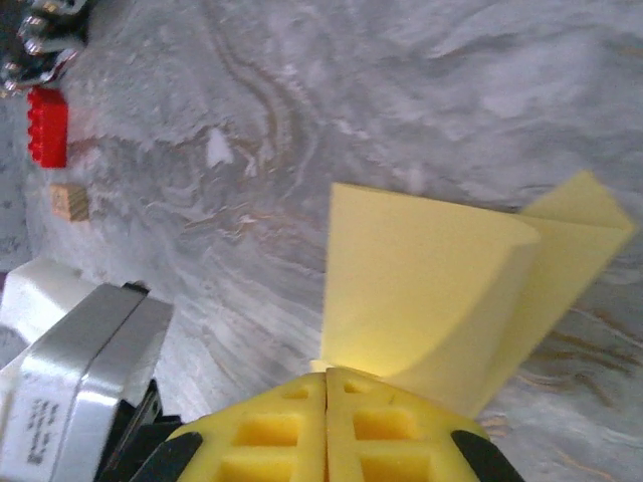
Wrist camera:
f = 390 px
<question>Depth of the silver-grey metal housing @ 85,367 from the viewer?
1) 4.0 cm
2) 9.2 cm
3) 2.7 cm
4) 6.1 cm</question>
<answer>2</answer>
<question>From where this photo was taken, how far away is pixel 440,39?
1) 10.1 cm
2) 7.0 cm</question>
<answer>1</answer>
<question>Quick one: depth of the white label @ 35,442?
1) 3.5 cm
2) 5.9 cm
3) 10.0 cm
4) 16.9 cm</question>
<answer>3</answer>
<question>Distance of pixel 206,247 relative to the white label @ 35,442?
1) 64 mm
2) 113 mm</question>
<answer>2</answer>
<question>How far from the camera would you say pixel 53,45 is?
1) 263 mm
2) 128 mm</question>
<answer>1</answer>
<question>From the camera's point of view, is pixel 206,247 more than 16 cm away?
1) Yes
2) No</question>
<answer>1</answer>
